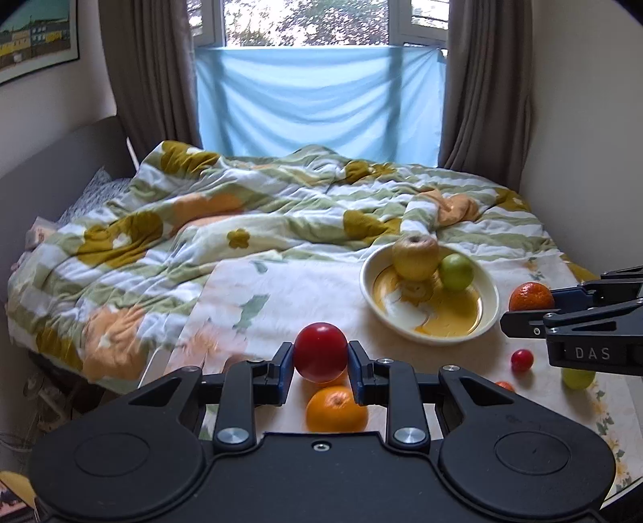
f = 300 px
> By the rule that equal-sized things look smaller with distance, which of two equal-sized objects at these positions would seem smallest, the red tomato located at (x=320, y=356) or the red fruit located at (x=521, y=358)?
The red fruit
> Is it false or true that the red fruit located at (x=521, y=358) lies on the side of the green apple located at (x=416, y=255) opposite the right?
False
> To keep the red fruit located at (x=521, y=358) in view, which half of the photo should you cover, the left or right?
Left
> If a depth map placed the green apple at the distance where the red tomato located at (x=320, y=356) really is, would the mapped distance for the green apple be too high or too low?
Too low
